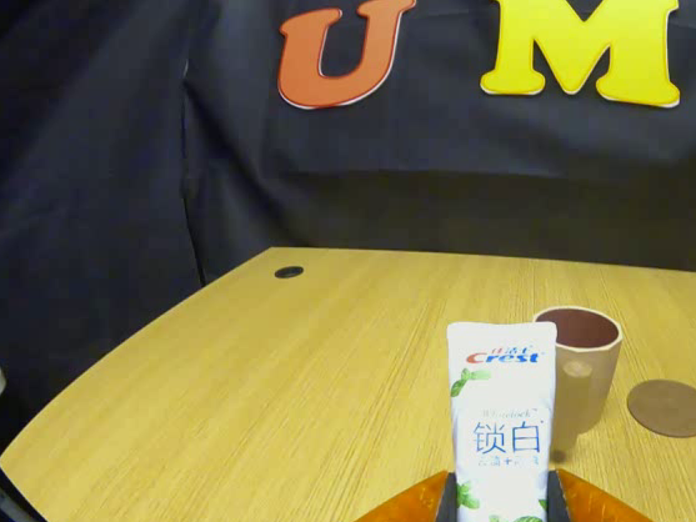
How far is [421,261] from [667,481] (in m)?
0.556

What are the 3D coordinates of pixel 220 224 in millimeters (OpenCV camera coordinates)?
(-297, -100, 881)

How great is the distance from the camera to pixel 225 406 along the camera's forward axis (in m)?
0.358

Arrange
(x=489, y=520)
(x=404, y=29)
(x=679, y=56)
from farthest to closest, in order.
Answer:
(x=404, y=29)
(x=679, y=56)
(x=489, y=520)

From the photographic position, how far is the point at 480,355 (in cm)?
12.0

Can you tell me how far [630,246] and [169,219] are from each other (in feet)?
3.023

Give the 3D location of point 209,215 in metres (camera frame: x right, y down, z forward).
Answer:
(-0.325, -0.122, 0.874)

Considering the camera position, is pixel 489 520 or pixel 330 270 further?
pixel 330 270

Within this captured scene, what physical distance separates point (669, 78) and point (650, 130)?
0.122 metres

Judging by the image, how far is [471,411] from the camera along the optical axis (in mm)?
115

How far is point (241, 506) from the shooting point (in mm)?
237

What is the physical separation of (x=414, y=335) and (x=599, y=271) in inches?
14.31

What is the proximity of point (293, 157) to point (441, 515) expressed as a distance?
76.7 centimetres

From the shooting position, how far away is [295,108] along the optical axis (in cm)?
74.5

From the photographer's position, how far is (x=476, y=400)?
0.378 feet

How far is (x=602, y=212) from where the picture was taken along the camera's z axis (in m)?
0.583

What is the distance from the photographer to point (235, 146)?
31.70 inches

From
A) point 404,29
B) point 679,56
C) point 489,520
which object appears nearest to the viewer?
point 489,520

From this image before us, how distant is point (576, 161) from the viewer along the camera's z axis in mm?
572

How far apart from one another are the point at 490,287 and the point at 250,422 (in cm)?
39.6

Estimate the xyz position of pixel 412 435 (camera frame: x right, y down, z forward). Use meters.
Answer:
(0.044, 0.158, 0.290)

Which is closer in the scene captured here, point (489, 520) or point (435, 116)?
point (489, 520)
